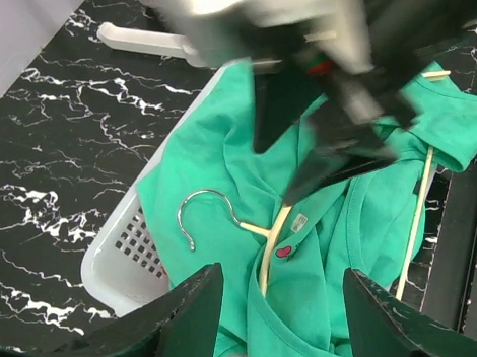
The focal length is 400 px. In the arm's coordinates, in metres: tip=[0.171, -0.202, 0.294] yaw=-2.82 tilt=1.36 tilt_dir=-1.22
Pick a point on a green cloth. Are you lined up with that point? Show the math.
Green cloth: pixel (292, 333)
Where the gripper would land, going straight down: (309, 351)
Offset right in the image ≈ -0.011 m
Offset up in the image ≈ 0.013 m
Image right, in the arm's axes = (cos(yaw), sin(yaw)) = (cos(-2.82), sin(-2.82)) = (-0.949, -0.316)
Image up, in the arm's axes = (-sin(yaw), cos(yaw)) = (0.316, -0.949)
Move = offset right × image right + offset up × image up = -0.011 × (-0.949, -0.316) + 0.013 × (0.316, -0.949) = (0.015, -0.009) m
Goal = tip + move = (0.171, -0.202) + (0.015, -0.009) = (0.186, -0.211) m
Length of the move = √(0.015² + (-0.009)²) = 0.017 m
Lined up (within 0.02 m)? 0.017 < 0.02, so yes
